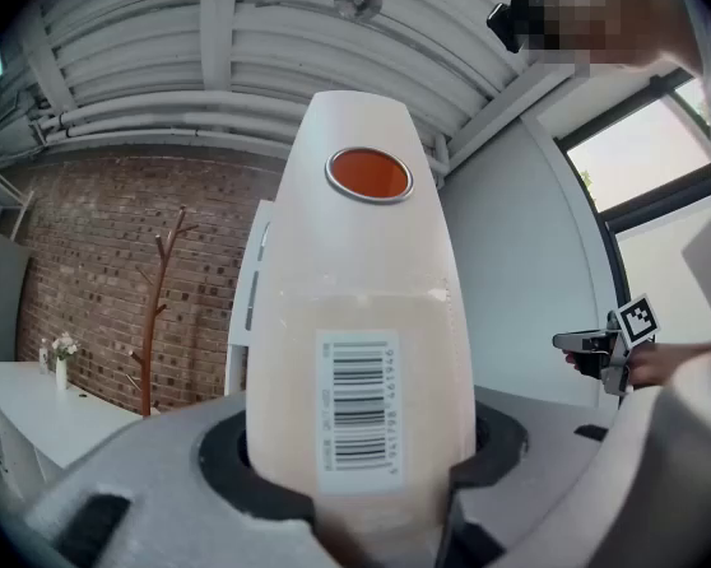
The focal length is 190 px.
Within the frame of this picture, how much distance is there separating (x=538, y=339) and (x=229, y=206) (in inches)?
74.86

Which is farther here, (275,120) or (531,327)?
(275,120)

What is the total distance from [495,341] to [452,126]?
5.483 ft

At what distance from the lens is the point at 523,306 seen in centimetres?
81.8

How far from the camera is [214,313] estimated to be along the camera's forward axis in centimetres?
91.6

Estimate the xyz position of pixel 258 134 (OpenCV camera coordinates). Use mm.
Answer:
(-696, -1055, 1085)

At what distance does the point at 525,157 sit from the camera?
846 millimetres

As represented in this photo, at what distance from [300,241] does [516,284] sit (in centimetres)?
121.5

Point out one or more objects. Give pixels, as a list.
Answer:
- barcode label (358, 406)

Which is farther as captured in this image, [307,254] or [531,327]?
[531,327]

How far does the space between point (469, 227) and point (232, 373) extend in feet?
5.45

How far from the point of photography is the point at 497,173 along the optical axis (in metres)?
1.06

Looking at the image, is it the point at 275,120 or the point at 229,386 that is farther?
the point at 275,120

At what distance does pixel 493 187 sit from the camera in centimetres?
108.9

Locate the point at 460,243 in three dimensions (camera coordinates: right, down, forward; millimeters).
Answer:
(790, -307, 1322)

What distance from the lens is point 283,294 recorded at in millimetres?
74

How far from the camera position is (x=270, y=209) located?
2.713 feet

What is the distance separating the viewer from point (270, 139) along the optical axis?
1.13 meters
